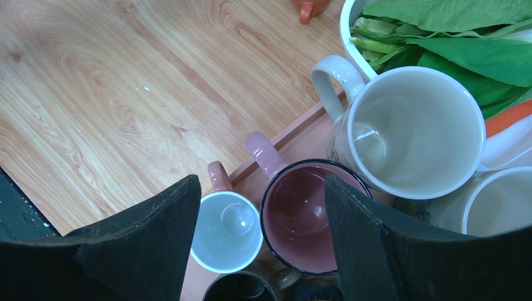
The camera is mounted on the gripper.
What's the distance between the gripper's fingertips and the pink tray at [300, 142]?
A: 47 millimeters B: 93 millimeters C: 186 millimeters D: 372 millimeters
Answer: C
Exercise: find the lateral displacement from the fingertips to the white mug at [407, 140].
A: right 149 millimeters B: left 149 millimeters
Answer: A
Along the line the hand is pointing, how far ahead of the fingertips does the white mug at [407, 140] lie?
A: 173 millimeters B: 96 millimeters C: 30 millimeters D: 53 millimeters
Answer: B
